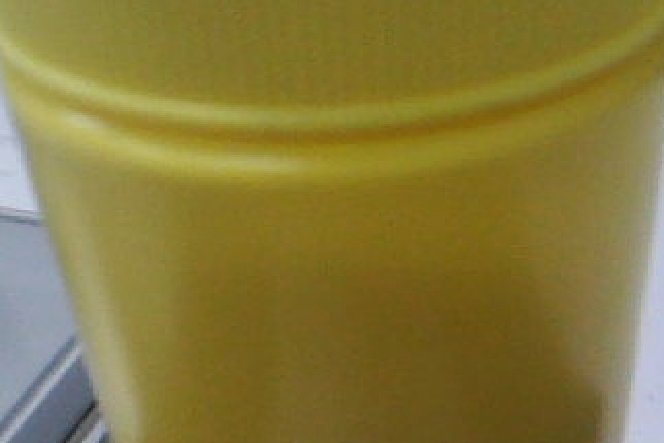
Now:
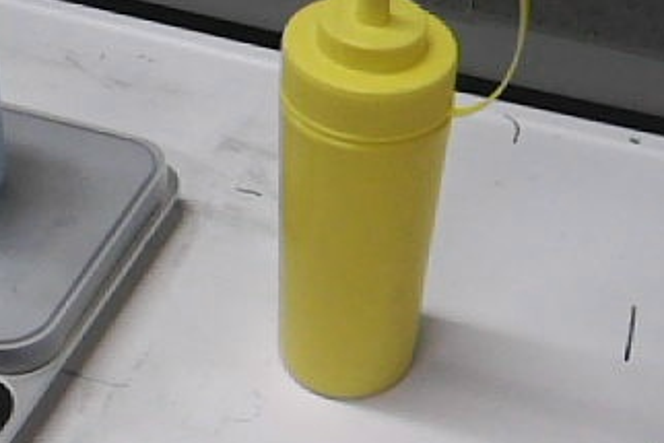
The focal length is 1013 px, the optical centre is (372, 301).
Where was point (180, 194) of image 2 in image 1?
hidden
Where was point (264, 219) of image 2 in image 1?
hidden
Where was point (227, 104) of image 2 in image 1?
hidden
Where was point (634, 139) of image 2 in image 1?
out of view
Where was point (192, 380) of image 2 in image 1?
out of view
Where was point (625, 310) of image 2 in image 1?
out of view
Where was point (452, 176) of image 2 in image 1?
out of view
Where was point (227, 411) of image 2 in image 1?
out of view
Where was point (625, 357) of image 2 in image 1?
out of view
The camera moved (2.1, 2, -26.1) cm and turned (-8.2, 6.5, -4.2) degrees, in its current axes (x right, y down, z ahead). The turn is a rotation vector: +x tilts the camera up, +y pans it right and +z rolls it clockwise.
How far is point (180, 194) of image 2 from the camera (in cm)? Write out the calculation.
Match in image 1: hidden, so can't triangulate
Depth by eye ~ 53.5 cm
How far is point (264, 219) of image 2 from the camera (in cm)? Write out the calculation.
Match in image 1: hidden, so can't triangulate
Depth by eye ~ 52.8 cm
